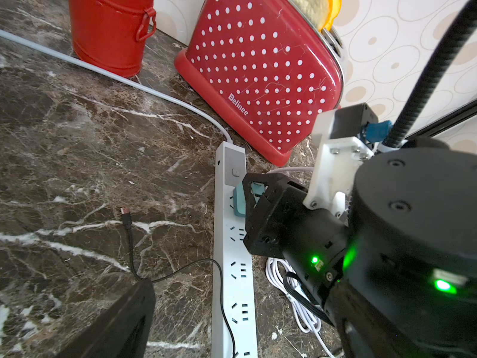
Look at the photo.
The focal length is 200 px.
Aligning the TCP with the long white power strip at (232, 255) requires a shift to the left.
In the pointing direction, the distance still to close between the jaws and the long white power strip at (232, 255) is 12.2 centimetres.
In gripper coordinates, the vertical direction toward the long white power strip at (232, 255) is down.
